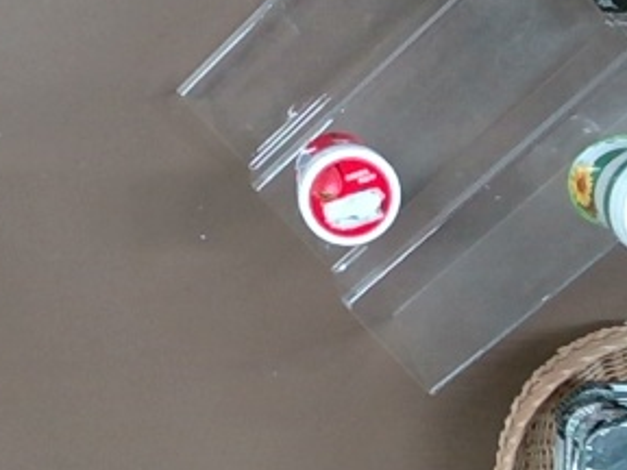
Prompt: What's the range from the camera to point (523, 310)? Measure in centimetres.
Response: 59.1 centimetres

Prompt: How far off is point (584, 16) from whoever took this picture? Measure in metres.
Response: 0.609 metres

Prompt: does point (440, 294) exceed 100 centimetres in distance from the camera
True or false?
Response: false

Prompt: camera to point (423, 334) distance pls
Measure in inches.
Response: 25.4 inches

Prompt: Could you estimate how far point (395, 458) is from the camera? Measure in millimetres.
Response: 683 millimetres

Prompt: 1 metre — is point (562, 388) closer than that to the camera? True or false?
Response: true

